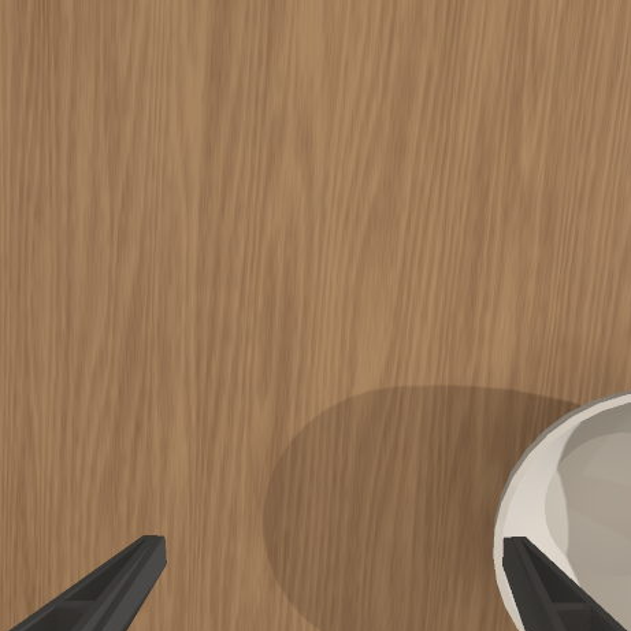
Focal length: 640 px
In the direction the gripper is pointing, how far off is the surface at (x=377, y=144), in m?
Approx. 0.135 m.
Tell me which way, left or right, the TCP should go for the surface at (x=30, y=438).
Left.
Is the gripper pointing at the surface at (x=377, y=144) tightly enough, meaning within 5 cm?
No.
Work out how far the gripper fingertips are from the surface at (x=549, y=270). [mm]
Approx. 161 mm.
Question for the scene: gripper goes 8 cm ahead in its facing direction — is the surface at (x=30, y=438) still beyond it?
Yes.
